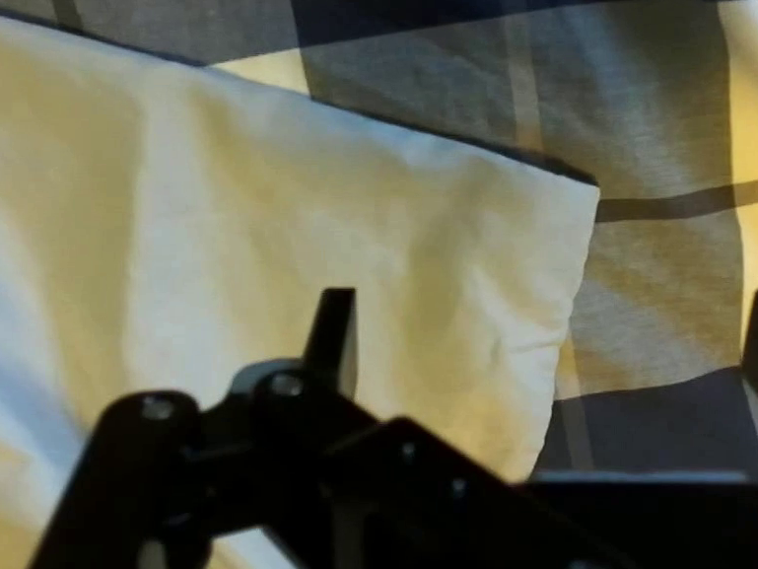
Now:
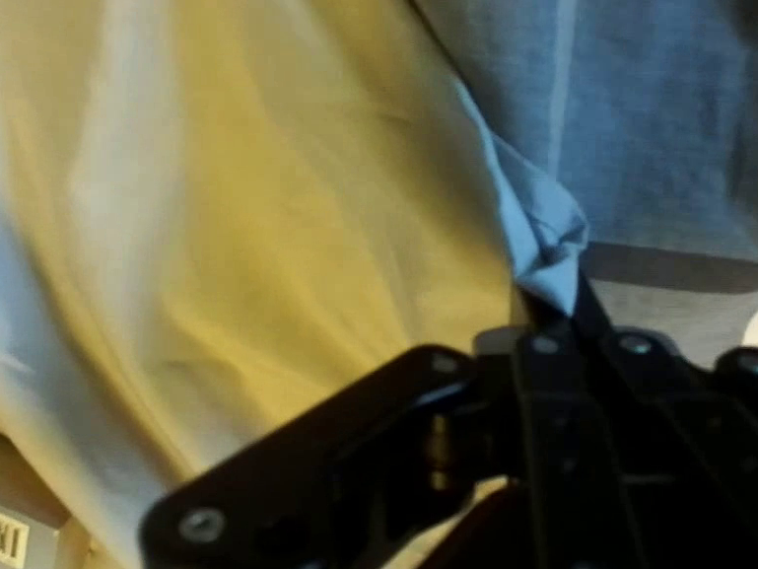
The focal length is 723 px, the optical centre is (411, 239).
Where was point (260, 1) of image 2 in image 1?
[255, 188]
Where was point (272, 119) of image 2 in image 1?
[275, 272]
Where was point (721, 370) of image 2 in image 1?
on the gripper
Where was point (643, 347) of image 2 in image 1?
on the gripper
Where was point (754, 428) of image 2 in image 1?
on the gripper
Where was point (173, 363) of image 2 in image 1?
hidden
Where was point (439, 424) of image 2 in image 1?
on the gripper
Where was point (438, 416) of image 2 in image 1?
on the gripper
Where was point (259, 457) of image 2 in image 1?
on the gripper
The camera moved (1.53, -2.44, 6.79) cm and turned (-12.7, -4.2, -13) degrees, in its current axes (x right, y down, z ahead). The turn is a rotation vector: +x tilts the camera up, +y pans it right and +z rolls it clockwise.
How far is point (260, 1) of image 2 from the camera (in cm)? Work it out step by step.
In image 1: (255, 188)
Lens distortion: small
Without the rotation = (255, 188) rotated by (12.7, 4.2, 13) degrees = (338, -5)
Shift in x = 338 - 260 = 78 px
Pixels from centre = 338 - 411 = -73 px
Depth = (focal length × move right - pixels from centre × move ahead) / shift = (723 × 1.53 - (-73) × 6.79) / 78 = (1106.19 - (-495.67)) / 78 = 1601.86 / 78 = 20.5 cm
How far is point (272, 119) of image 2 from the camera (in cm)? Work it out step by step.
In image 1: (275, 272)
Lens distortion: small
Without the rotation = (275, 272) rotated by (12.7, 4.2, 13) degrees = (341, 86)
Shift in x = 341 - 272 = 69 px
Pixels from centre = 341 - 411 = -70 px
Depth = (focal length × move right - pixels from centre × move ahead) / shift = (723 × 1.53 - (-70) × 6.79) / 69 = (1106.19 - (-475.3)) / 69 = 1581.49 / 69 = 22.9 cm
